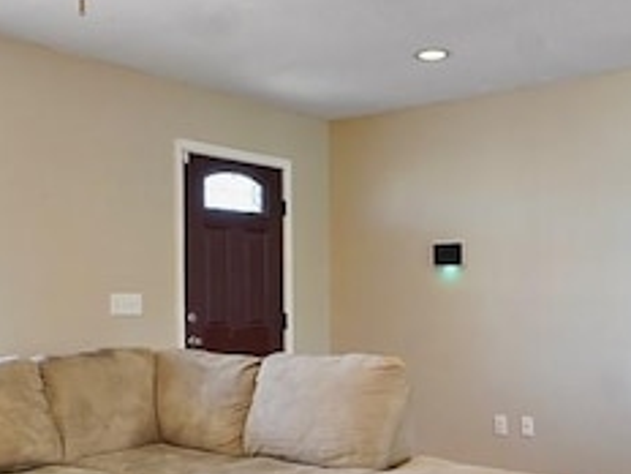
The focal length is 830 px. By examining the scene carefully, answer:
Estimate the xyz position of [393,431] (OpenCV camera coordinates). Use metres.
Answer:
(0.30, 0.75, 3.11)

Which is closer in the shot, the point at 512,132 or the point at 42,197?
the point at 42,197

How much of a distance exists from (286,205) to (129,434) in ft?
7.42

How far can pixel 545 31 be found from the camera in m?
3.92

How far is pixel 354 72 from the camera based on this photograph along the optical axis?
4.64 meters

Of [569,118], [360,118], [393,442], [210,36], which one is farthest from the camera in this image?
[360,118]

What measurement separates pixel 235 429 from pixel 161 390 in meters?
0.50

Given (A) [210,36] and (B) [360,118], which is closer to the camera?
(A) [210,36]

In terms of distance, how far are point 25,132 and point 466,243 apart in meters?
2.64

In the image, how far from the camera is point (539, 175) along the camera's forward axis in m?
4.90

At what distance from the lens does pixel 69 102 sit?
4.34m

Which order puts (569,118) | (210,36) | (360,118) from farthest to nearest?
(360,118)
(569,118)
(210,36)

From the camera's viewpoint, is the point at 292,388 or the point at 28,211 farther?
the point at 28,211

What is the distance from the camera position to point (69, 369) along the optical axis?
3.66 m

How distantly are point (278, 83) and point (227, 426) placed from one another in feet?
7.06

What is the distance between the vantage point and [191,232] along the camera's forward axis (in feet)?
16.0

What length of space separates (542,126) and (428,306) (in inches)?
52.3

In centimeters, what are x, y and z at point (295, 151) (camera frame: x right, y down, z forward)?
(-13, -56, 566)

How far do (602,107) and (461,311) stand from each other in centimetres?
147

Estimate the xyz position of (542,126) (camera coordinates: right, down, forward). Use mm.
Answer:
(1336, -632, 4908)

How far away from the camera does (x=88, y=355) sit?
3.80m

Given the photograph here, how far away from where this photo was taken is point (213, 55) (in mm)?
4350

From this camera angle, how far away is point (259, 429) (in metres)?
3.41
